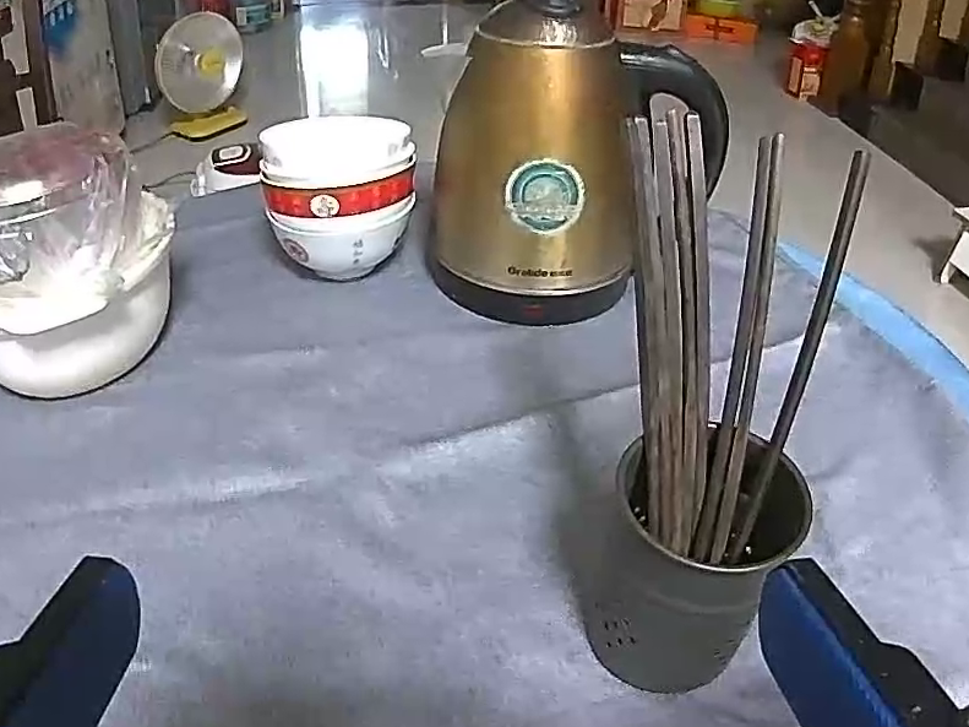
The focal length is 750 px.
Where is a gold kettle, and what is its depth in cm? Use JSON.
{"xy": [544, 173], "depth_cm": 47.2}
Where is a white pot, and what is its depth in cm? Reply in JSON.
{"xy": [54, 308], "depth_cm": 40.5}
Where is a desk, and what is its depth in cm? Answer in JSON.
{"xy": [324, 443], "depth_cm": 43.8}
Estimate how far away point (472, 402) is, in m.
0.467
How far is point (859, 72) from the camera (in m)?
2.707
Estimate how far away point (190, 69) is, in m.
2.328
